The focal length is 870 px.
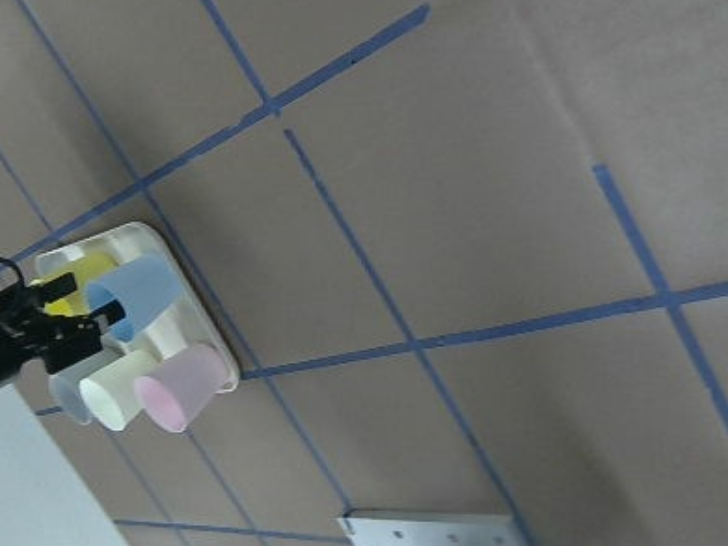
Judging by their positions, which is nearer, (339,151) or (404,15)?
(404,15)

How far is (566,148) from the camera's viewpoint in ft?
1.84

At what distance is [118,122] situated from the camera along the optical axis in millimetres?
846

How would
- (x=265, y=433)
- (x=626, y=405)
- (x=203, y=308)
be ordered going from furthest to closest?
(x=265, y=433)
(x=203, y=308)
(x=626, y=405)

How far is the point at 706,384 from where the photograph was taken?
0.60 m

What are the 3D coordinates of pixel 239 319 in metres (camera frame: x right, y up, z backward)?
(-0.132, -0.049, -0.908)

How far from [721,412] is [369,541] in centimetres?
48.4

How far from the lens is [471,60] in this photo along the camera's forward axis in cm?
56.7

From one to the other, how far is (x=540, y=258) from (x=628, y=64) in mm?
161

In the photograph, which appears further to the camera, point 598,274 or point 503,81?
point 598,274

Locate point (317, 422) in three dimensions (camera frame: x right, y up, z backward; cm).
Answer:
(-5.0, -15.9, -92.1)

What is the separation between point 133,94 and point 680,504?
0.59 m

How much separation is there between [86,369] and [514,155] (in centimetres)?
72.2

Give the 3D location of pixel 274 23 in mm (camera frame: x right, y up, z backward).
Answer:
(-68, 189, -652)

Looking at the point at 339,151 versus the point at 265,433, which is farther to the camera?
the point at 265,433

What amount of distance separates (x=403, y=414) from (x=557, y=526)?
6.60 inches

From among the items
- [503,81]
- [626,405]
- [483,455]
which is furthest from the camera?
[483,455]

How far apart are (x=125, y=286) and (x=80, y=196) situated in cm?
15.7

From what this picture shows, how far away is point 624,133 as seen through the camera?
0.53 meters

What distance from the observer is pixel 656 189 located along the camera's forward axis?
540 millimetres

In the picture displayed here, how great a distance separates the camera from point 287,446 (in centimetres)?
98.7

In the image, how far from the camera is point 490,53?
0.56m

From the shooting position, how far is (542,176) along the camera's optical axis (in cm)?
58.3
